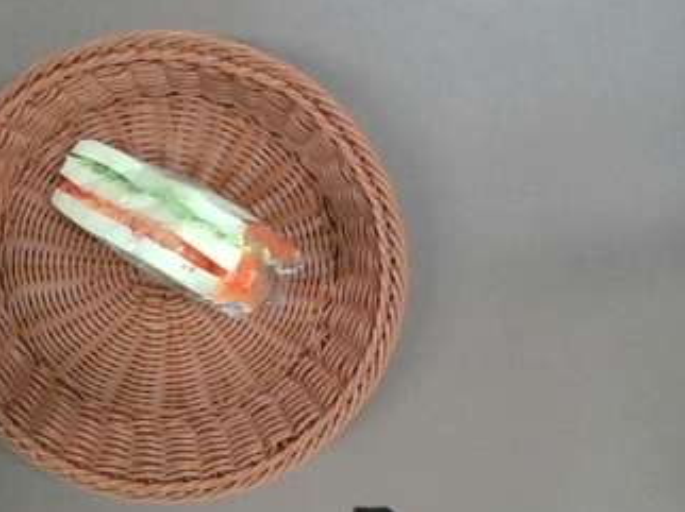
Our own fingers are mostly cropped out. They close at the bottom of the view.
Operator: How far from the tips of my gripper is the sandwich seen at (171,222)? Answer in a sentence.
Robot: Measured at the fingertips, my distance to the sandwich seen at (171,222) is 11.2 in.
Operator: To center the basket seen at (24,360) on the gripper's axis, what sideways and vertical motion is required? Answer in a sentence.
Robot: To center the basket seen at (24,360) on the tool axis, the gripper moves 4.6 in left and 3.4 in down.
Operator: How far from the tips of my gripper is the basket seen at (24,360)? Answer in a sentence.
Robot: Measured at the fingertips, my distance to the basket seen at (24,360) is 15.8 in.
